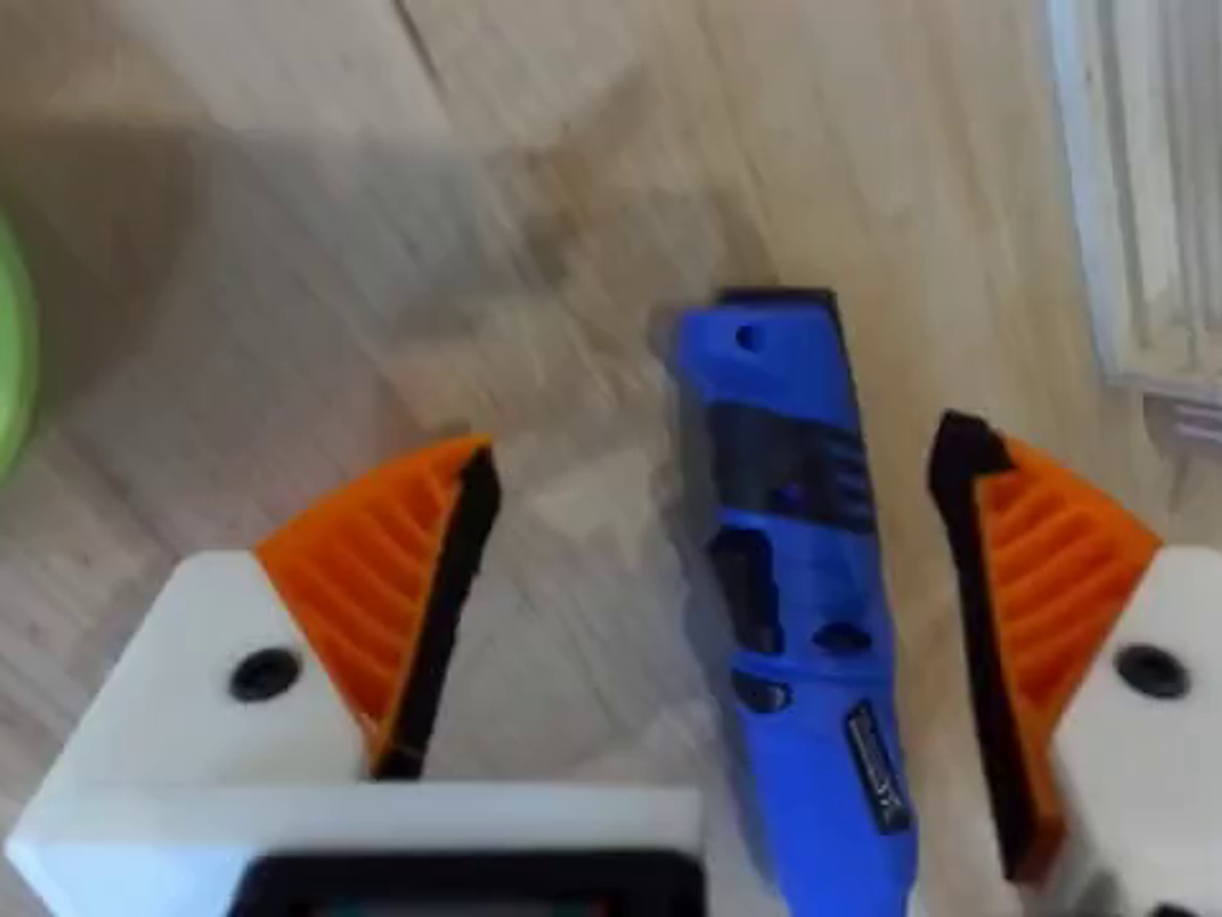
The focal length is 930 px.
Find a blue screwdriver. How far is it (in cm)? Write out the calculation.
Pixel: (790, 635)
Edges: (727, 617), (883, 594)
Apparent span = √((883 − 727)² + (617 − 594)²) = 158 px
True span ≈ 4.0 cm
Depth = focal length × true span / apparent span = 930 × 4.0 / 158 = 23.5 cm
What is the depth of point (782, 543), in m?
0.23
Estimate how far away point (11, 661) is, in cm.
17.7
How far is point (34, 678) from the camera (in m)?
0.18
